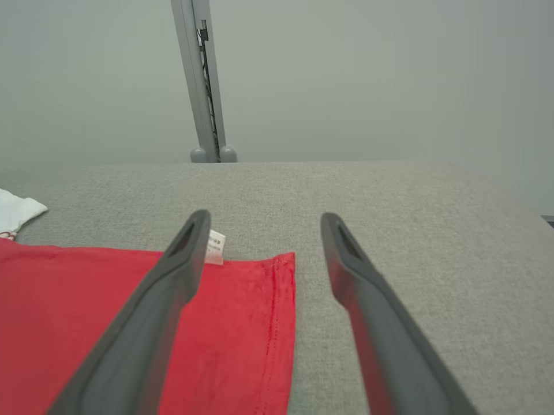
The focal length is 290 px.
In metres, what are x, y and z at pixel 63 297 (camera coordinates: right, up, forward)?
(-0.155, -0.065, 0.196)

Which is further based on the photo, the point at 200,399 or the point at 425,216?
the point at 425,216

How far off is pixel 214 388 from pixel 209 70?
1.809 feet

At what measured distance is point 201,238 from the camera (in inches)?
3.60

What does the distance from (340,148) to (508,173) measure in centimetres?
41.3

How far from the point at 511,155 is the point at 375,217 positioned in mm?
581

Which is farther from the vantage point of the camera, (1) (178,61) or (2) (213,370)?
(1) (178,61)

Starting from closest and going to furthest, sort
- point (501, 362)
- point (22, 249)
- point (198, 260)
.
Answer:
point (198, 260) < point (501, 362) < point (22, 249)

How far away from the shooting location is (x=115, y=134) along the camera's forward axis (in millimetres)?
630

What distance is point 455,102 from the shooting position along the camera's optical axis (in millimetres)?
573

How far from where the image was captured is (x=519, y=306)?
208 mm

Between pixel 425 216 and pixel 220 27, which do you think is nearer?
pixel 425 216

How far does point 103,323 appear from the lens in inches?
7.30

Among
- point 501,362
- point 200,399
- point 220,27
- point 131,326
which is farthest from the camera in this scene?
point 220,27

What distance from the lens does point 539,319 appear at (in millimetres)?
201

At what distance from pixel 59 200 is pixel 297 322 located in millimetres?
296

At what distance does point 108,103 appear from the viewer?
585mm

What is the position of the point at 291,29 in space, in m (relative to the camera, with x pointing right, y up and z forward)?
(0.025, 0.322, 0.498)

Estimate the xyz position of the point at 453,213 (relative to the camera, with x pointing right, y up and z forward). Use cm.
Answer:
(18.1, -0.6, 29.2)

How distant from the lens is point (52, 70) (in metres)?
0.541

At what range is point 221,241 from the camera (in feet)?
0.695

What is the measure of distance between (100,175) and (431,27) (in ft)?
1.938

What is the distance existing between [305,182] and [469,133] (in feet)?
1.624
